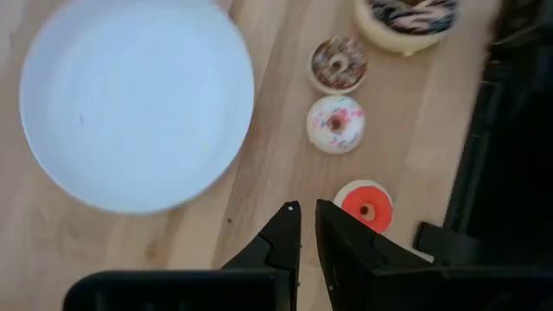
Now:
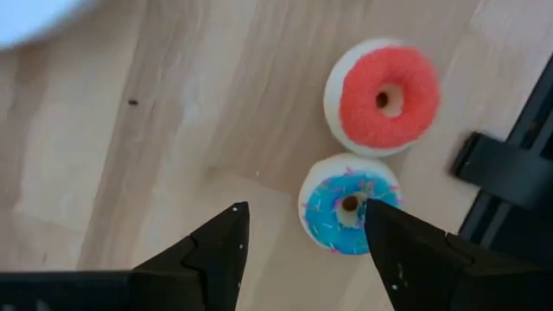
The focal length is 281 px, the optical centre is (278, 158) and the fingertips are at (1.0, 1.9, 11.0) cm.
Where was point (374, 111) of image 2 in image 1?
[360, 217]
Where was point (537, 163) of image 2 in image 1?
[465, 240]
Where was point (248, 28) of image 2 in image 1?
[289, 176]
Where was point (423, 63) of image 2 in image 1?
[381, 192]
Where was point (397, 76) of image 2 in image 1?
[369, 199]
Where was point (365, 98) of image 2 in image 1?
[354, 210]
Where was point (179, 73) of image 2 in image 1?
[254, 203]
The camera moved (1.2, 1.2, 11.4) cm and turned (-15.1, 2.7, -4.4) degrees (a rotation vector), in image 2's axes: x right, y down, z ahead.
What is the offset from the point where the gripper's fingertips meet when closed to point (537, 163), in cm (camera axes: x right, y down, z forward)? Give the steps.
Match in image 1: (465, 240)
Lens distortion: small
Without the rotation = (465, 240) rotated by (15.1, -2.7, 4.4) degrees = (435, 175)
Disparity in x = 435 - 537 = -102 px
Pixels from centre = 435 - 278 = 157 px
Depth = (focal length * move right - pixels from centre * move ahead) / disparity = (281 * 1.2 - 157 * 11.4) / (-102) = (337.2 - 1789.8) / (-102) = -1452.6 / (-102) = 14.2 cm
Right of the camera ≈ 13.3 cm
Down from the camera ≈ 0.3 cm
Offset = (right, down, depth) - fingertips = (13.3, 0.3, 14.2) - (1.0, 1.9, 11.0) = (12.3, -1.6, 3.2) cm
Between the fingers? no
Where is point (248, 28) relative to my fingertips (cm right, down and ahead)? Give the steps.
Match in image 1: (289, 176)
Lens distortion: small
Without the rotation = (289, 176) rotated by (15.1, -2.7, 4.4) degrees = (277, 102)
Disparity in y = 102 - 28 = 74 px
Pixels from centre = 102 - 158 = -56 px
Depth = (focal length * move down - pixels from centre * move ahead) / disparity = (281 * 1.2 - (-56) * 11.4) / 74 = (337.2 - (-638.4)) / 74 = 975.6 / 74 = 13.2 cm
Right of the camera = (x - centre x) * depth / focal length = (248 - 278) * 13.2 / 281 = -1.4 cm
Down from the camera = (y - centre y) * depth / focal length = (28 - 158) * 13.2 / 281 = -6.1 cm
Offset = (right, down, depth) - fingertips = (-1.4, -6.1, 13.2) - (1.0, 1.9, 11.0) = (-2.4, -8.0, 2.2) cm
Between the fingers? no
